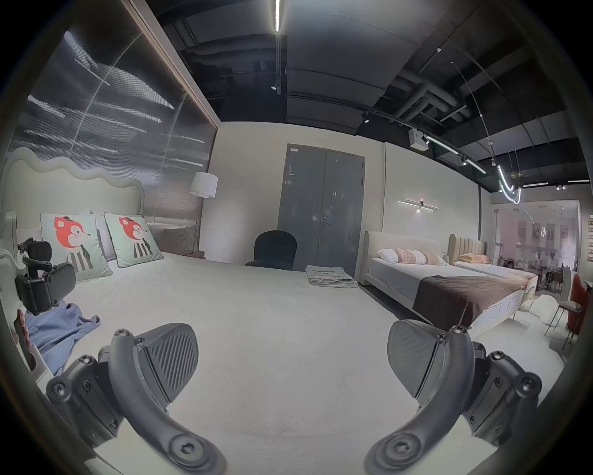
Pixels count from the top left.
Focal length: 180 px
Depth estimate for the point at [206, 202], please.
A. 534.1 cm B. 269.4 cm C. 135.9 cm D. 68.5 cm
B.
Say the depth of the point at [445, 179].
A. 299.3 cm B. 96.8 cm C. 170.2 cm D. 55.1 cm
A.
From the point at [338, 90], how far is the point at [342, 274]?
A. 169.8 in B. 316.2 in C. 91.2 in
C.
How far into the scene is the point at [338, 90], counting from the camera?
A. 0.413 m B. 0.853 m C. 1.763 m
C.
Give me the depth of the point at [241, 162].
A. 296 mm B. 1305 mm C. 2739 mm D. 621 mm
C.
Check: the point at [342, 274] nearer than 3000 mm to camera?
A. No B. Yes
B.
